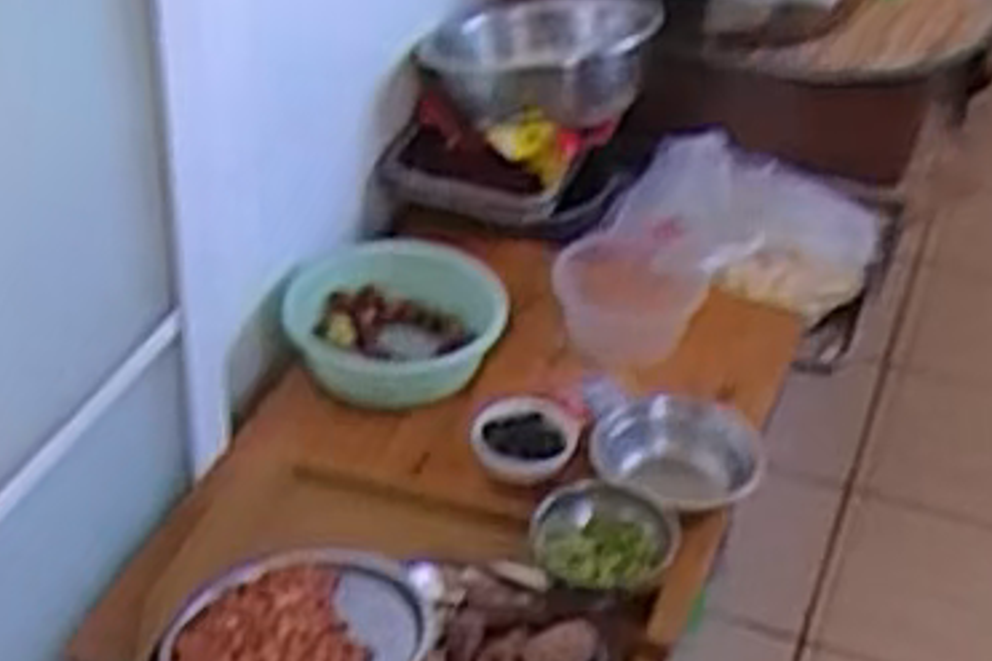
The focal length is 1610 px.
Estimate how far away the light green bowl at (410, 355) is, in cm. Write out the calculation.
Edge pixels: (279, 321), (509, 321)
Actual size ≈ 24.0 cm
Size in pixels = 509 − 279 = 230 px
Depth = focal length × actual size / size in pixels = 1610 × 24.0 / 230 = 168.0 cm
